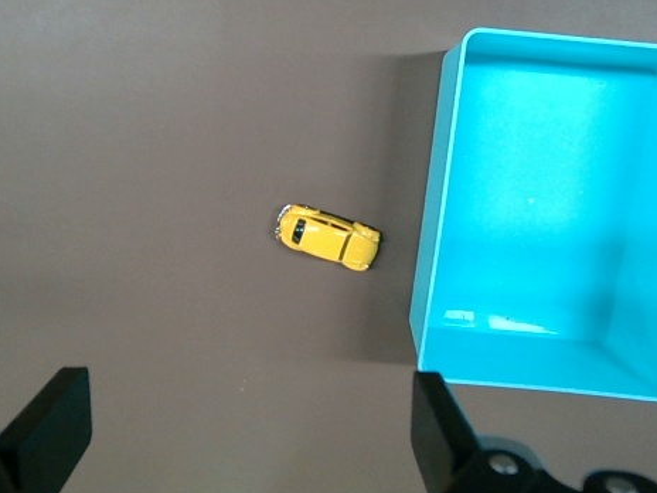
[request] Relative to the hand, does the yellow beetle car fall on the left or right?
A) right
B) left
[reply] A
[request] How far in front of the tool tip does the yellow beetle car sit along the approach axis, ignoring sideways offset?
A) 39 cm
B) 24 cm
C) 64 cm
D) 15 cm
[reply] A
